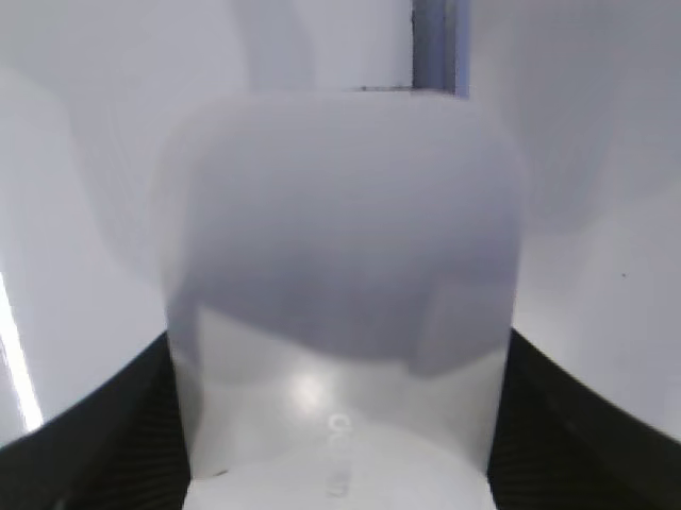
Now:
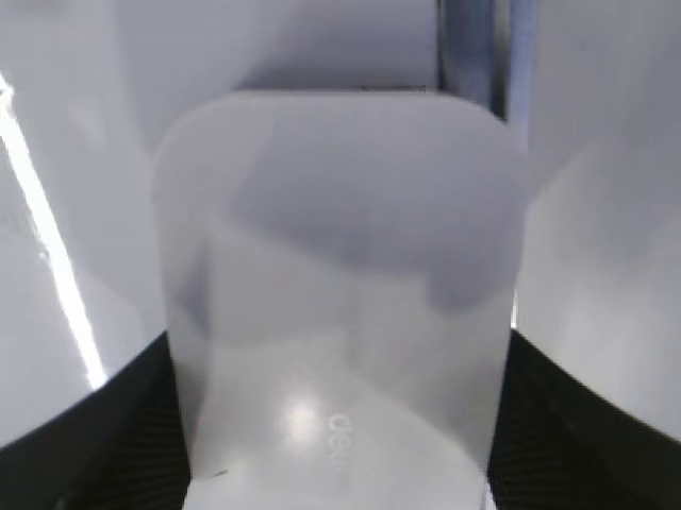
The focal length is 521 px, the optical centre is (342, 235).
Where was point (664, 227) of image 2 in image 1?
[554, 183]
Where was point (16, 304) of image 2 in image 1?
[116, 235]
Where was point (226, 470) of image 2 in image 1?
moved
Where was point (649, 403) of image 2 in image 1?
[560, 320]
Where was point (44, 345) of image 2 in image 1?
[130, 269]
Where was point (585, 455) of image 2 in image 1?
on the gripper
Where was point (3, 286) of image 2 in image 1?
[110, 220]
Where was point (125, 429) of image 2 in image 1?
on the gripper
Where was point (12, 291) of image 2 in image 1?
[115, 225]
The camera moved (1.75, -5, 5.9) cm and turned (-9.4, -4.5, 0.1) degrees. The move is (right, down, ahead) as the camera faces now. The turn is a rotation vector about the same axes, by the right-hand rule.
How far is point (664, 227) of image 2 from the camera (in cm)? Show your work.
In image 1: (554, 183)
Lens distortion: small
Corrected for the turn = (554, 183) rotated by (9.4, 4.5, -0.1) degrees = (611, 90)
Disparity in y = 90 - 227 = -137 px
Pixels from centre = 90 - 235 = -145 px
Depth = (focal length * move down - pixels from centre * move ahead) / disparity = (521 * (-5) - (-145) * 5.9) / (-137) = (-2605 - (-855.5)) / (-137) = -1749.5 / (-137) = 12.8 cm
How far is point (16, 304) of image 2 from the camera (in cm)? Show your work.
In image 1: (116, 235)
Lens distortion: small
Corrected for the turn = (116, 235) rotated by (9.4, 4.5, -0.1) degrees = (160, 150)
Disparity in y = 150 - 304 = -154 px
Pixels from centre = 150 - 235 = -85 px
Depth = (focal length * move down - pixels from centre * move ahead) / disparity = (521 * (-5) - (-85) * 5.9) / (-154) = (-2605 - (-501.5)) / (-154) = -2103.5 / (-154) = 13.7 cm
